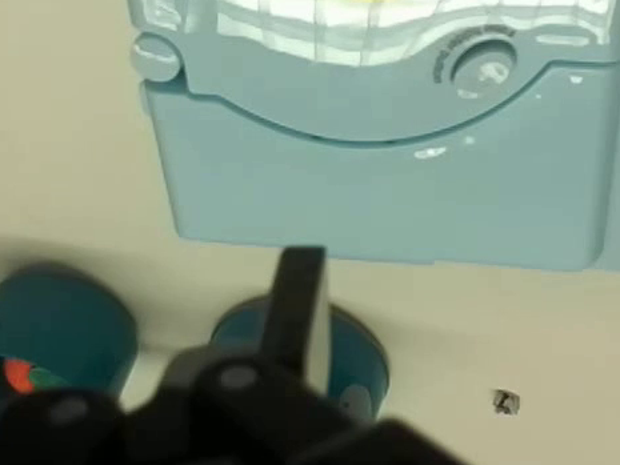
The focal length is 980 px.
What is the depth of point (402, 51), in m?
0.26
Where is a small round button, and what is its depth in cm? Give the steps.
Pixel: (483, 69)
Endpoints: (452, 82), (515, 54)
Apparent size = √((515 - 452)² + (82 - 54)²) = 69 px
True size ≈ 1.9 cm
Depth = focal length × true size / apparent size = 980 × 1.9 / 69 = 27.0 cm
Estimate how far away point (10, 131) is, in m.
0.58
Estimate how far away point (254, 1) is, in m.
0.26
